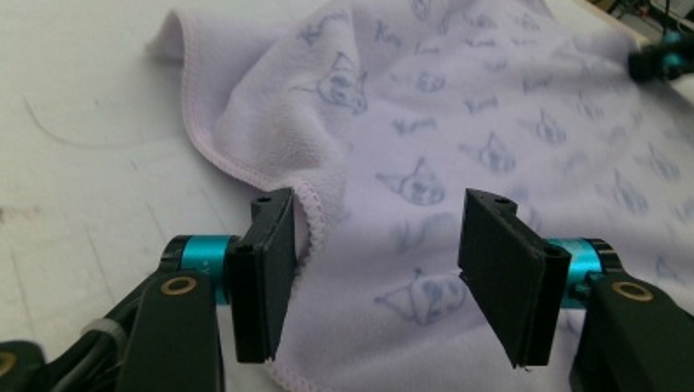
Prompt: What's the z-distance of point [532, 114] from the camera? A rough figure will do.
Response: 221 millimetres

Prompt: how far away is point [262, 175] from the camera in this shot
A rough figure will do.
Response: 130 millimetres

Prompt: Is the hem @ [309, 215] less than 200 millimetres from the camera?
Response: yes

Prompt: Please report the distance between the lens and point [143, 140]. A rough figure will do.
Response: 151 millimetres

Prompt: Give the range difference of point [377, 309] relative to point [517, 302]. A rough figure will do.
Response: 33 millimetres

